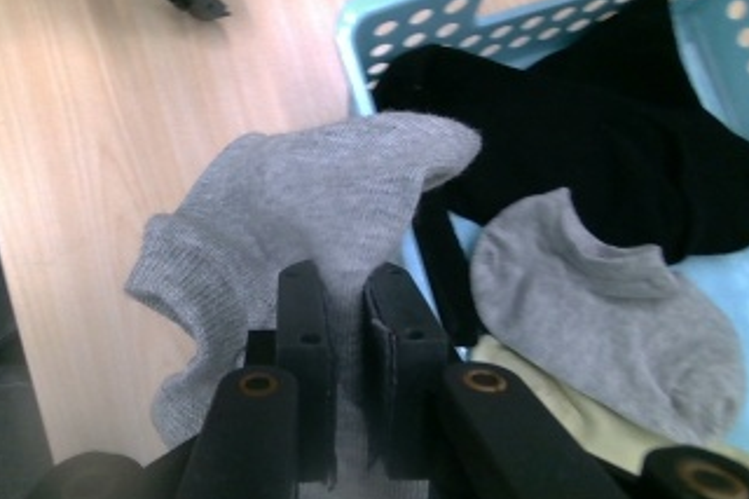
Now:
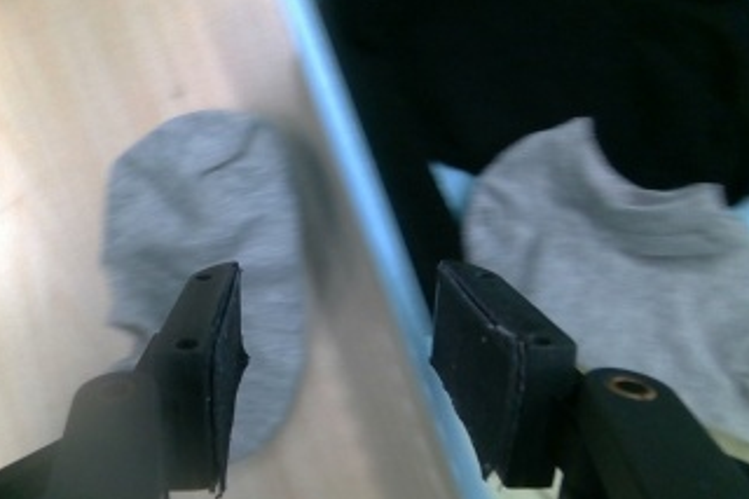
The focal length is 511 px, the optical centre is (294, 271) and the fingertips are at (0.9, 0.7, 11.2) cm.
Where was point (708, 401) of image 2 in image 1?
[648, 410]
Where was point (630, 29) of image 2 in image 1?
[605, 122]
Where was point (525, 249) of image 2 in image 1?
[516, 284]
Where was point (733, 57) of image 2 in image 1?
[679, 150]
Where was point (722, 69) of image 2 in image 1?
[670, 158]
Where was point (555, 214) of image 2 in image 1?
[541, 259]
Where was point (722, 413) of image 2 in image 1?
[658, 419]
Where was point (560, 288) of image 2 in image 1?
[541, 316]
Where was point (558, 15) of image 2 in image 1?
[551, 107]
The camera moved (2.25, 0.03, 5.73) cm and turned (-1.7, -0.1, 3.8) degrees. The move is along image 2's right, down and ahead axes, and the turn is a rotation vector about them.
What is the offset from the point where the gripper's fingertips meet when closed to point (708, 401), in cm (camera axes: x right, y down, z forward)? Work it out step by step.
In image 1: (648, 410)
Lens distortion: small
With the camera's turn undone = (648, 410) rotated by (1.7, 0.1, -3.8) degrees = (655, 370)
Parallax in x = 655 - 708 = -53 px
Pixels from centre = 655 - 294 = 361 px
Depth = (focal length * move right - pixels from centre * move ahead) / parallax = (511 * 2.25 - 361 * 5.73) / (-53) = (1149.75 - 2068.53) / (-53) = -918.78 / (-53) = 17.3 cm
Right of the camera ≈ 14.2 cm
Down from the camera ≈ 4.5 cm
Offset = (right, down, depth) - fingertips = (14.2, 4.5, 17.3) - (0.9, 0.7, 11.2) = (13.3, 3.8, 6.1) cm
Would the fingertips close on that exact spot? no
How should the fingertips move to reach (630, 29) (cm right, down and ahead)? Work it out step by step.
In image 1: (605, 122)
Lens distortion: small
With the camera's turn undone = (605, 122) rotated by (1.7, 0.1, -3.8) degrees = (598, 85)
Parallax in y = 85 - 29 = 56 px
Pixels from centre = 85 - 271 = -186 px
Depth = (focal length * move down - pixels from centre * move ahead) / parallax = (511 * 0.03 - (-186) * 5.73) / 56 = (15.33 - (-1065.78)) / 56 = 1081.11 / 56 = 19.3 cm
Right of the camera ≈ 12.9 cm
Down from the camera ≈ -9.2 cm
Offset = (right, down, depth) - fingertips = (12.9, -9.2, 19.3) - (0.9, 0.7, 11.2) = (12.0, -9.9, 8.1) cm
Would the fingertips close on that exact spot? no
